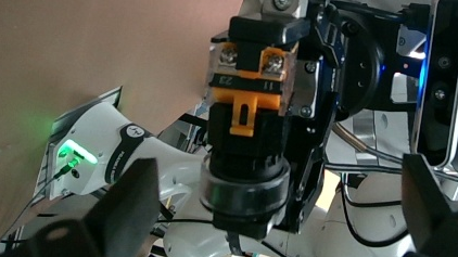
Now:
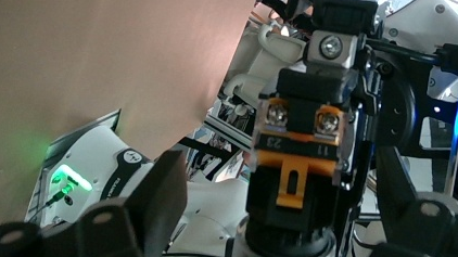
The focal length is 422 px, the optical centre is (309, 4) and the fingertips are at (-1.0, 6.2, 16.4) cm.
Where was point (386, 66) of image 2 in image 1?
[354, 25]
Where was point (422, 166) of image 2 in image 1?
[398, 121]
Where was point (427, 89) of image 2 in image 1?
[396, 47]
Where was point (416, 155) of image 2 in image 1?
[387, 109]
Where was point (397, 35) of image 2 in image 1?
out of view
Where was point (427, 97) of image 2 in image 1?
[396, 54]
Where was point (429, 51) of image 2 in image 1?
[395, 10]
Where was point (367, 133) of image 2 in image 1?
[334, 86]
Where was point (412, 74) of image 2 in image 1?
[381, 32]
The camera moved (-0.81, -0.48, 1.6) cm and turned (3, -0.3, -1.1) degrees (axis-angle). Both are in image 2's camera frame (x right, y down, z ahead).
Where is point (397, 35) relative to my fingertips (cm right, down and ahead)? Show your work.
In image 1: out of view, so can't triangulate
Estimated depth: about 21.7 cm
Right of the camera = (x - centre x) * depth / focal length = (397 - 309) * 21.7 / 422 = 4.5 cm
Down from the camera = (y - centre y) * depth / focal length = (35 - 4) * 21.7 / 422 = 1.6 cm
Offset = (right, down, depth) - fingertips = (4.5, 1.6, 21.7) - (-1.0, 6.2, 16.4) = (5.5, -4.6, 5.3) cm
If I closed now, would that point be between the fingertips? no
